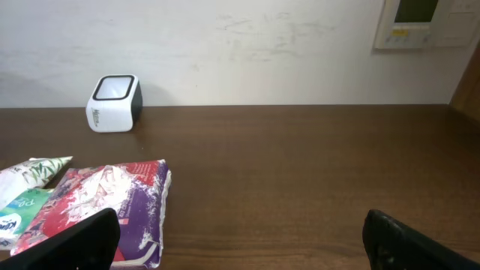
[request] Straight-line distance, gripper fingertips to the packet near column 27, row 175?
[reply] 0.348 meters
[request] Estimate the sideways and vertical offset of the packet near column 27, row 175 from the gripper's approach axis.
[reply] left 0.273 meters; down 0.107 meters
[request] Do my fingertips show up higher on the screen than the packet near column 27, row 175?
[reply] no
